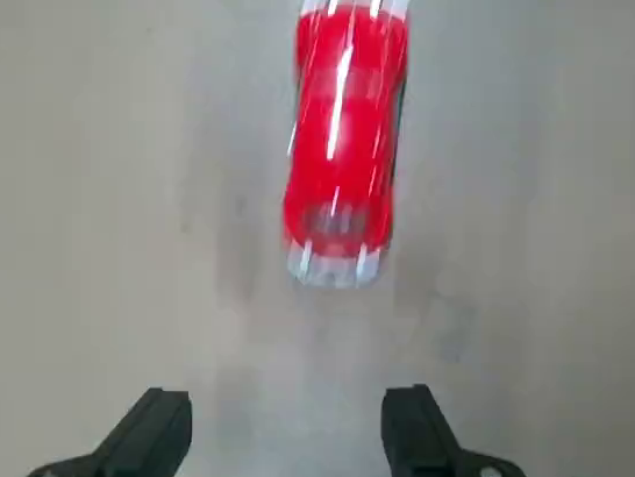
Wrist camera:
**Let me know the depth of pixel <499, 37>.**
0.194 m

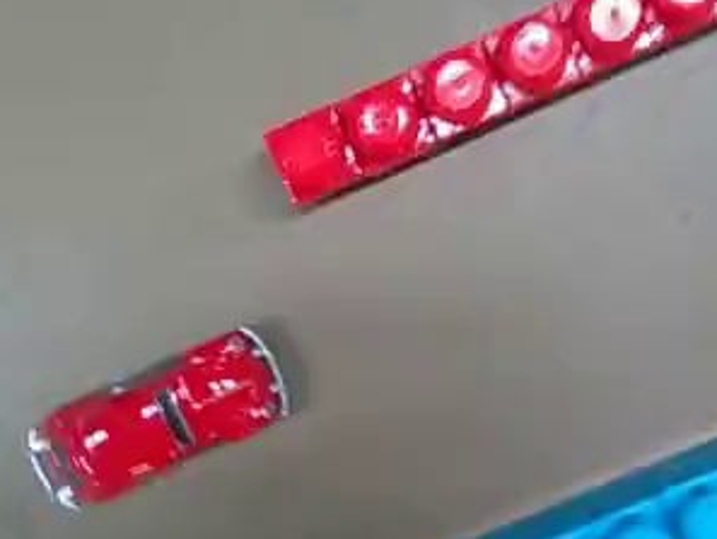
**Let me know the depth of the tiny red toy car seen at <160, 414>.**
0.397 m

